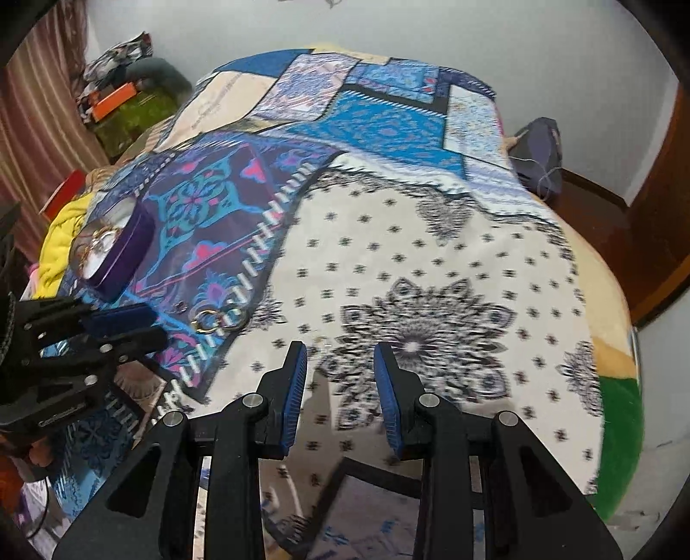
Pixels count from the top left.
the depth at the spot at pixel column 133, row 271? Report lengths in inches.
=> 7.3 inches.
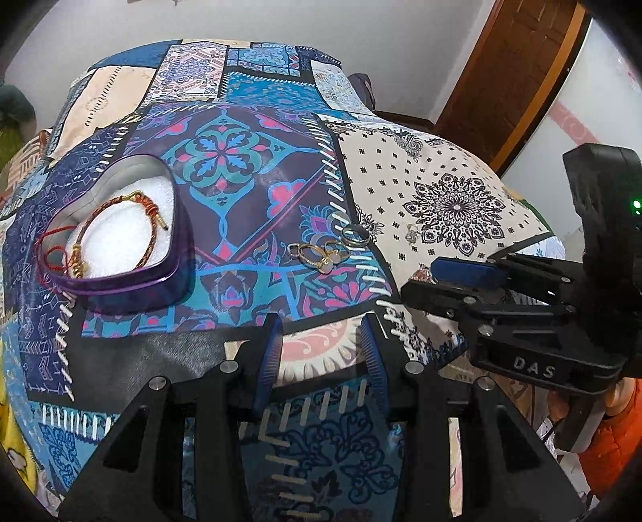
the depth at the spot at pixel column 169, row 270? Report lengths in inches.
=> 3.7 inches.
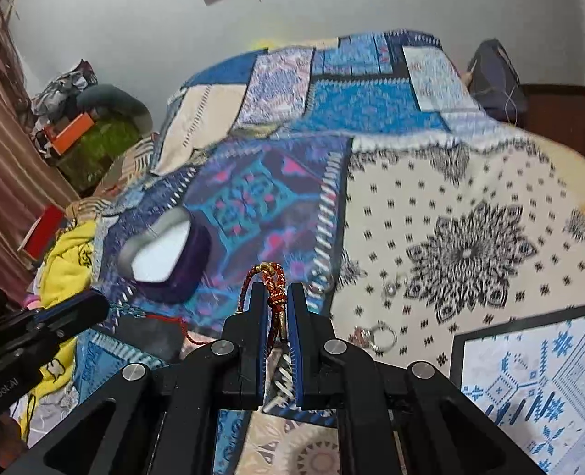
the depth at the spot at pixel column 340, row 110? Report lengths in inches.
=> 19.9 inches.
